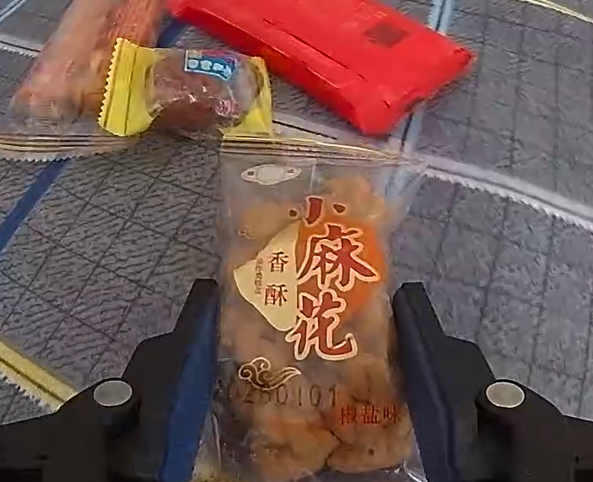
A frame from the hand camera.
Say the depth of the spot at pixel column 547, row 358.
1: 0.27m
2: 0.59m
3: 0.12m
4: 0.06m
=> 3
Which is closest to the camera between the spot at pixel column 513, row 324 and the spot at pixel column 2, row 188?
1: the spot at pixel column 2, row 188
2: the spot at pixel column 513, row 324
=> 2
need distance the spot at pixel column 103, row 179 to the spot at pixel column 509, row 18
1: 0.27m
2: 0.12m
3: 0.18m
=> 3
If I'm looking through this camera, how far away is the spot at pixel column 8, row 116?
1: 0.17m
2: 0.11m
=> 1
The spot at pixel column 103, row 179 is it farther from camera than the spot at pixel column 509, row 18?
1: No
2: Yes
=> 1
